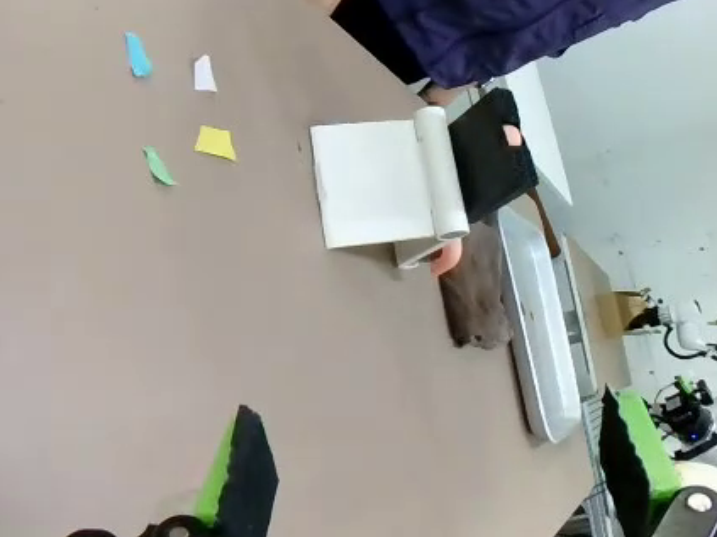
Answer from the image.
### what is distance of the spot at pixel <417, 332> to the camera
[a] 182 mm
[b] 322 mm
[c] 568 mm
c

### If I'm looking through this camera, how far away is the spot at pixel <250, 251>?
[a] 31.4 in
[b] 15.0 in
b

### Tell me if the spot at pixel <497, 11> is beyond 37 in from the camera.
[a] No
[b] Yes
a

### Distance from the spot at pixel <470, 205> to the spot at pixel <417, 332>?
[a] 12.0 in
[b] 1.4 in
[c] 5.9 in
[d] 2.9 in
c

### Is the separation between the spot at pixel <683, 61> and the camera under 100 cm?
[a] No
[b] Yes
a

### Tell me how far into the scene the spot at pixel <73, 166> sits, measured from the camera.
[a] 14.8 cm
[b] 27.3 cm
b

